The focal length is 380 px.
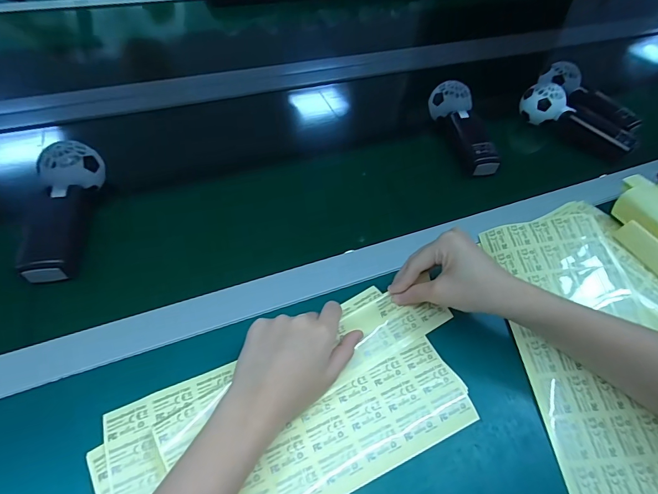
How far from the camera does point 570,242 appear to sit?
400 millimetres

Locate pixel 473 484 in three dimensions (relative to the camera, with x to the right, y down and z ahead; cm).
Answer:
(10.9, 18.0, 28.4)

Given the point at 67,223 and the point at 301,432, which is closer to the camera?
the point at 301,432

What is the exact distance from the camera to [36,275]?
1.231ft

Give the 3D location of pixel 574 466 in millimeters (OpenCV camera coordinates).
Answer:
(191, 171, 289)

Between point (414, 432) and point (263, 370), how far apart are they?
131 millimetres

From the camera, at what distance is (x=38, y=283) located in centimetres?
37.7

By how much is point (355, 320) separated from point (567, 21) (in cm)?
146.7

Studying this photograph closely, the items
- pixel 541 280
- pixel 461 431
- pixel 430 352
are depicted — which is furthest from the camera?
pixel 541 280

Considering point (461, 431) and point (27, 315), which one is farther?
point (27, 315)

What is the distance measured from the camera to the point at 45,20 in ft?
3.094

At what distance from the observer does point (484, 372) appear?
33.6cm

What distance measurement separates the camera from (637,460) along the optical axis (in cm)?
29.1

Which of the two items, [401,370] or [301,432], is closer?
[301,432]

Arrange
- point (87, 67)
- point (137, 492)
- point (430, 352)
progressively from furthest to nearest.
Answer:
point (87, 67), point (430, 352), point (137, 492)

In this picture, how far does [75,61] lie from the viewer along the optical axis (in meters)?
1.019

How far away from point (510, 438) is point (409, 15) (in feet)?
3.675

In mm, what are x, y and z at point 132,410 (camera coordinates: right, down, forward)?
(-154, 129, 306)

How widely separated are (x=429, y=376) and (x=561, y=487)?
122 millimetres

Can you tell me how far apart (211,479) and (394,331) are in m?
0.189

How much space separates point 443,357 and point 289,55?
984 mm

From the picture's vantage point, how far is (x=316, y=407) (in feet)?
1.027

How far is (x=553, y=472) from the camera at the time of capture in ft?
0.945
